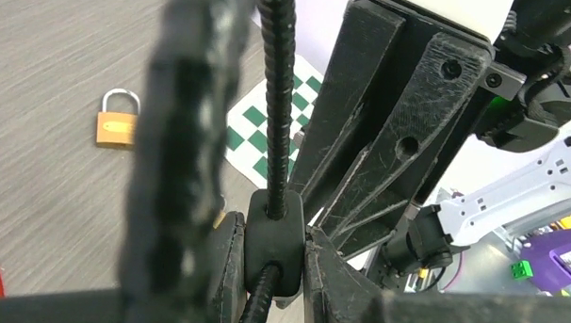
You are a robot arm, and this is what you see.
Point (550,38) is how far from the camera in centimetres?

21.7

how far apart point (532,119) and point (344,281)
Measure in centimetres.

23.2

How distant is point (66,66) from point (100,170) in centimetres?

17.6

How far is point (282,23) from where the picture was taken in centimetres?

6.9

